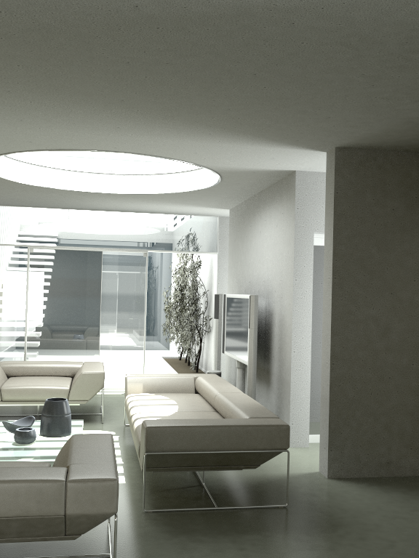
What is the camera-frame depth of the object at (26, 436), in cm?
531.7
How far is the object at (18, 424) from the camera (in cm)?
567.7
